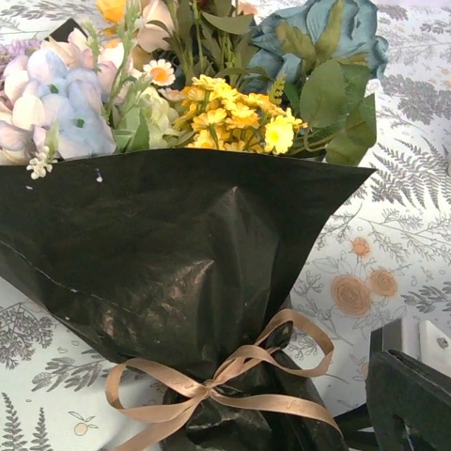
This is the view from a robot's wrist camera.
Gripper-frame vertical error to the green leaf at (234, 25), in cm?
Move 7.8 cm up.
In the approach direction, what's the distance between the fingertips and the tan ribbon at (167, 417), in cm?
It's 10.5 cm.
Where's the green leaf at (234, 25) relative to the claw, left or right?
The green leaf at (234, 25)? right.
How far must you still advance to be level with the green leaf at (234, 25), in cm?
26.8 cm more.
